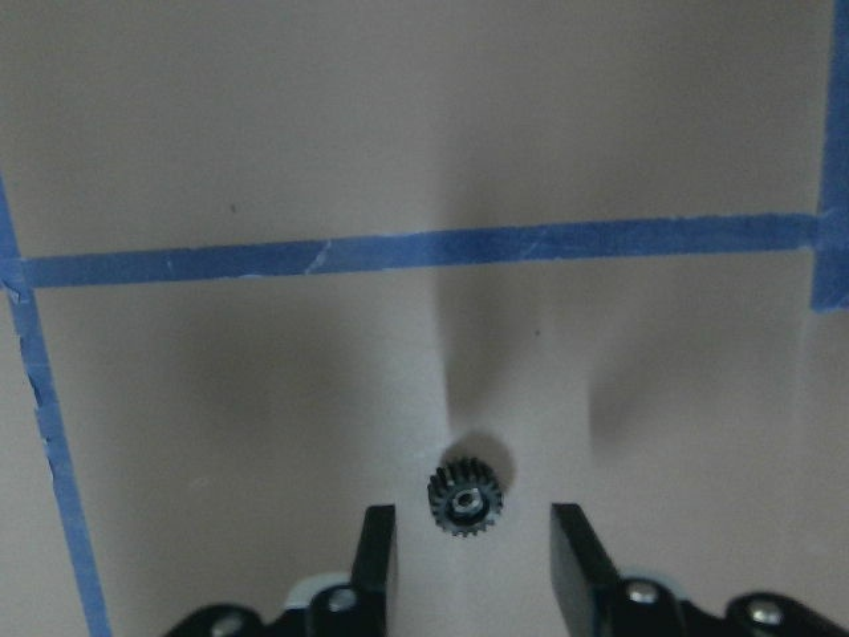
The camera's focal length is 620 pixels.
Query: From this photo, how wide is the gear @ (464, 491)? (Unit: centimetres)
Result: Close to 2.2 cm.
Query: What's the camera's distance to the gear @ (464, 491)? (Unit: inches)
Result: Roughly 7.4 in.
